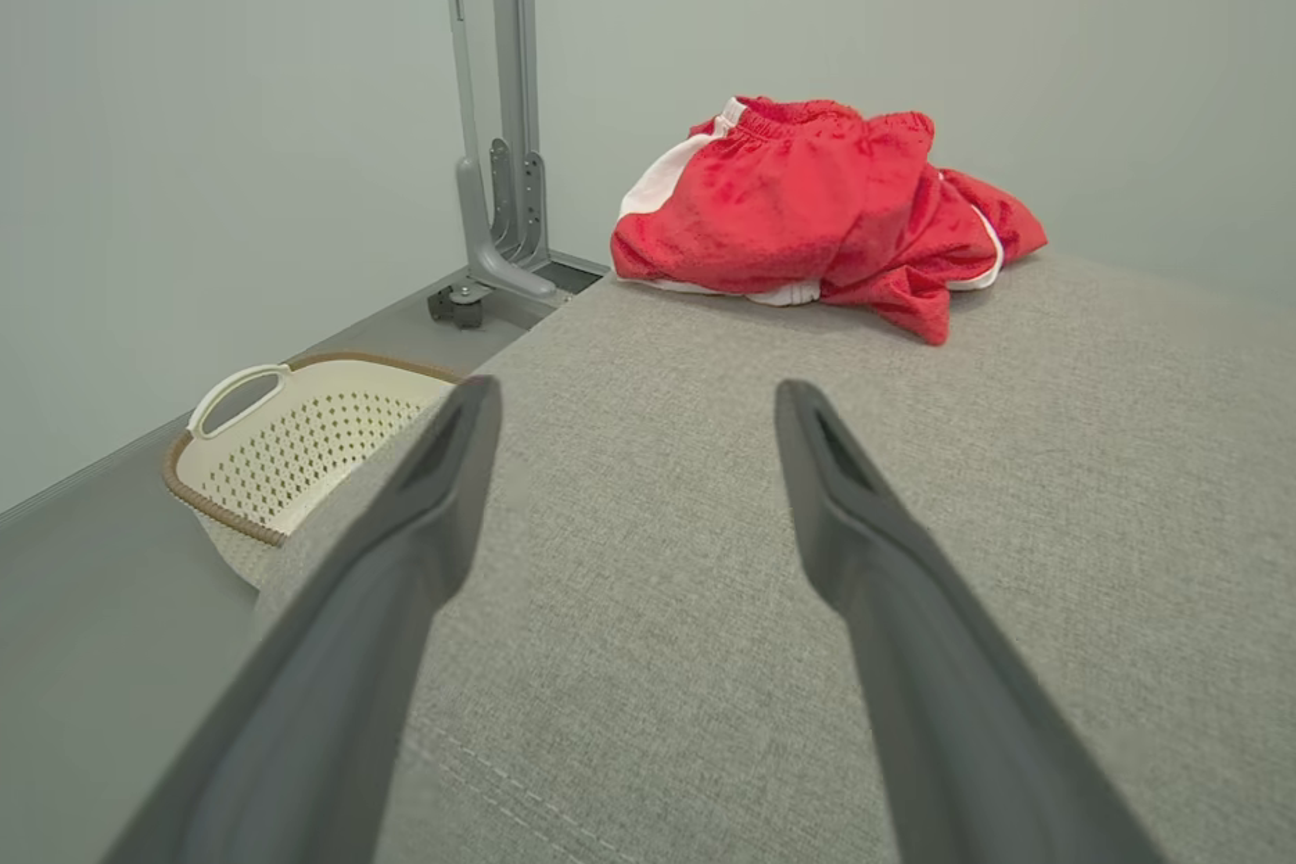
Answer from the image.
What depth does the camera see the basket at? Round it.
Answer: Around 74 centimetres.
longest dimension the red garment
Round it.
Answer: Around 26 centimetres.
